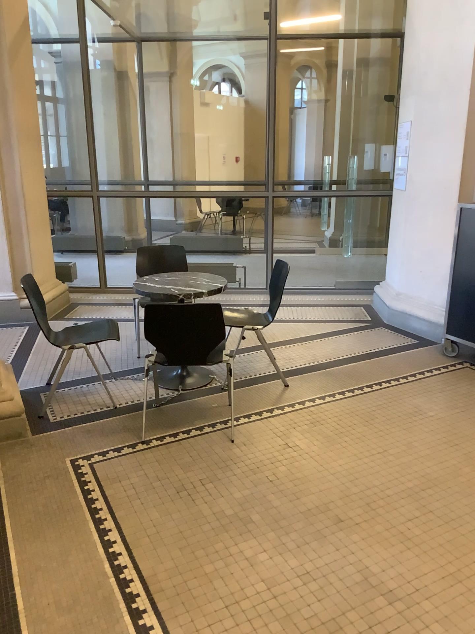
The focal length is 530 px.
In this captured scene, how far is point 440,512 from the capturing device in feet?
7.66

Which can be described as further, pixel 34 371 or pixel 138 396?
pixel 34 371

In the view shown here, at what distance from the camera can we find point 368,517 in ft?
7.58

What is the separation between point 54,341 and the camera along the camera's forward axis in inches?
133

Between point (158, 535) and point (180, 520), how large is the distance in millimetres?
126

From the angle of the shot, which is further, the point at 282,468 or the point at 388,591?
the point at 282,468

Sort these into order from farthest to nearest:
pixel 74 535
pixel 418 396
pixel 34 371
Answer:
pixel 34 371, pixel 418 396, pixel 74 535

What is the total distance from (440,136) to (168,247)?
2.43 m

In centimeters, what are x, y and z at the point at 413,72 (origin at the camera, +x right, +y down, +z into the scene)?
(145, -195, 430)

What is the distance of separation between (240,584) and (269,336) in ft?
9.08

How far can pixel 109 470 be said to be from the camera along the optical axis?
267 centimetres

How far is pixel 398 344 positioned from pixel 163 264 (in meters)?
2.08

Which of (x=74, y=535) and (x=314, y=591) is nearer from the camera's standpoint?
(x=314, y=591)

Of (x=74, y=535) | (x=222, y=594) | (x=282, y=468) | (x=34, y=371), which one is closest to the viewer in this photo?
(x=222, y=594)

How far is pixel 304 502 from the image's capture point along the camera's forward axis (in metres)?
2.41

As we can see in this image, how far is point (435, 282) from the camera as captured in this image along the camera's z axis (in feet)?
15.0

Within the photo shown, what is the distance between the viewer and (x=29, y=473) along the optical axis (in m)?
2.64

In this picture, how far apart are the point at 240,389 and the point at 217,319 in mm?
920

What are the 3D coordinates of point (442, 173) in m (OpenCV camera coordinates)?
(1.71, -1.13, 4.36)

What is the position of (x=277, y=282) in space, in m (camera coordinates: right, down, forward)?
(0.28, -0.19, 3.60)

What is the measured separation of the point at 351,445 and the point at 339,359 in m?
1.28

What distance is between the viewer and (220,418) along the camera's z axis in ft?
10.5

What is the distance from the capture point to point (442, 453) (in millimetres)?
2793
